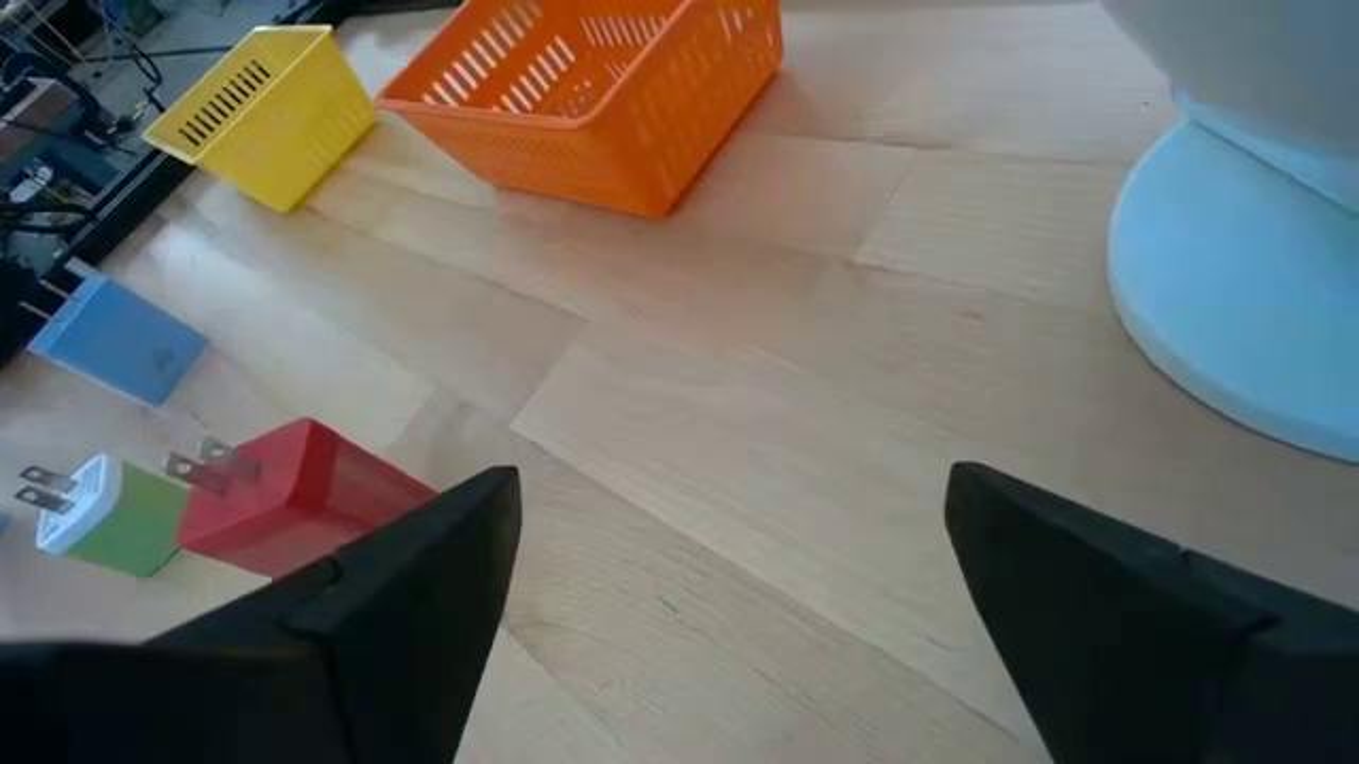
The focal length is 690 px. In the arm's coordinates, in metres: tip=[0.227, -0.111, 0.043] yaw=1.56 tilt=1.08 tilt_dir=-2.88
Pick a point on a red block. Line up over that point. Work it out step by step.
Red block: pixel (328, 491)
Where the gripper would land: (846, 606)
Offset right in the image ≈ -0.120 m
Offset up in the image ≈ 0.035 m
Image right, in the arm's axes = (cos(yaw), sin(yaw)) = (cos(1.56), sin(1.56)) = (0.011, 1.000)
Image up, in the arm's axes = (-sin(yaw), cos(yaw)) = (-1.000, 0.011)
Move = offset right * image right + offset up * image up = -0.120 * (0.011, 1.000) + 0.035 * (-1.000, 0.011) = (-0.036, -0.120) m
Target = tip + move = (0.227, -0.111) + (-0.036, -0.120) = (0.191, -0.231) m
Length of the move = sqrt((-0.036)^2 + (-0.120)^2) = 0.125 m
Lined up before moving (within 0.02 m)? 0.125 >= 0.02, so no
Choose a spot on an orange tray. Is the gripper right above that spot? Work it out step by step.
Orange tray: pixel (521, 71)
Where the gripper would land: (846, 606)
Offset right in the image ≈ -0.110 m
Offset up in the image ≈ 0.268 m
Image right, in the arm's axes = (cos(yaw), sin(yaw)) = (cos(1.56), sin(1.56)) = (0.011, 1.000)
Image up, in the arm's axes = (-sin(yaw), cos(yaw)) = (-1.000, 0.011)
Move = offset right * image right + offset up * image up = -0.110 * (0.011, 1.000) + 0.268 * (-1.000, 0.011) = (-0.269, -0.107) m
Target = tip + move = (0.227, -0.111) + (-0.269, -0.107) = (-0.042, -0.218) m
Length of the move = sqrt((-0.269)^2 + (-0.107)^2) = 0.289 m
Lined up (within 0.02 m)? 0.289 >= 0.02, so no
